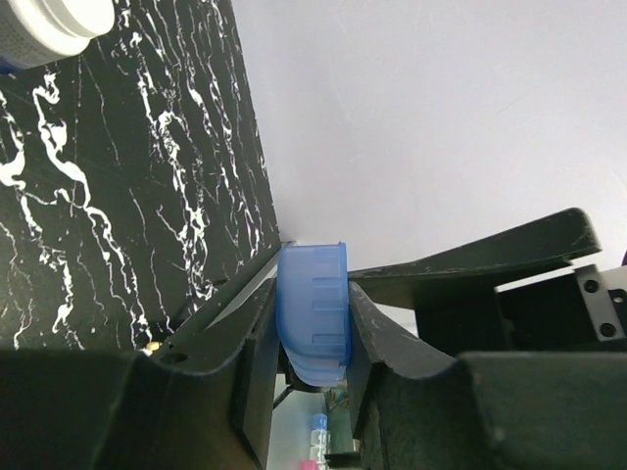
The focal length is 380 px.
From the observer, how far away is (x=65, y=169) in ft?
0.919

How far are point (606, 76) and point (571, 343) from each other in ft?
1.942

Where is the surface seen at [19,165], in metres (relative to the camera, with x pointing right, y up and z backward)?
(-0.194, 0.048, -0.248)

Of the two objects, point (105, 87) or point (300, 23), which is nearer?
point (105, 87)

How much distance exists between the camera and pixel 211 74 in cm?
50.7

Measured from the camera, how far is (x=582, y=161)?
0.608 m

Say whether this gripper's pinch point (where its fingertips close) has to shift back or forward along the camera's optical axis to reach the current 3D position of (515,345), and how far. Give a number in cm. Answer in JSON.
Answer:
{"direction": "forward", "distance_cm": 2.8}

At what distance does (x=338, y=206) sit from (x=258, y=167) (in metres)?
0.176

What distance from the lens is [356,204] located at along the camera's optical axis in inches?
28.23

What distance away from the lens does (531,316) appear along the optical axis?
0.174 meters

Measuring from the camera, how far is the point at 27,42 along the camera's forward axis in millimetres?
205

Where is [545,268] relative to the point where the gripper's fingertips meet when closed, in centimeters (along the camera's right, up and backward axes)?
(10.4, 0.6, -1.8)

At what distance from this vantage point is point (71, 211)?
28.2cm

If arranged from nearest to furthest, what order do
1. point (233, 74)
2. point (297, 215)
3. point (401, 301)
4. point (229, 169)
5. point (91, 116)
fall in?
point (401, 301)
point (91, 116)
point (229, 169)
point (233, 74)
point (297, 215)

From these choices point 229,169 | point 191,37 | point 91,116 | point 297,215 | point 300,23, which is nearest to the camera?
point 91,116

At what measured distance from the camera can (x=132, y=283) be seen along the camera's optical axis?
335 mm

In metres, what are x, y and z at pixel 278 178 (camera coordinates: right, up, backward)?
(-0.068, 0.113, -0.722)

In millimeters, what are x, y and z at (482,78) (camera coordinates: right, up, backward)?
(267, 255, -604)

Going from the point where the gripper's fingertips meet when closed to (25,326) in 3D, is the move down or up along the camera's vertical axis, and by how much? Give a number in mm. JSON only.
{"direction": "down", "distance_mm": 37}

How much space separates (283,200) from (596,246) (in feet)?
2.017

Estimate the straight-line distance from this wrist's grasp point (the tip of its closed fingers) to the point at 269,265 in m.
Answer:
0.508

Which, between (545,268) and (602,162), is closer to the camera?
(545,268)

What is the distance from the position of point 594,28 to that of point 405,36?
26.9 centimetres

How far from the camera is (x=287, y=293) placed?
12.0 centimetres

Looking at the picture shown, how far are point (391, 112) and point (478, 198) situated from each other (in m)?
0.214

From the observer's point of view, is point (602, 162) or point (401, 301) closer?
point (401, 301)

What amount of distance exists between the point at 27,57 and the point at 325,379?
0.794 ft
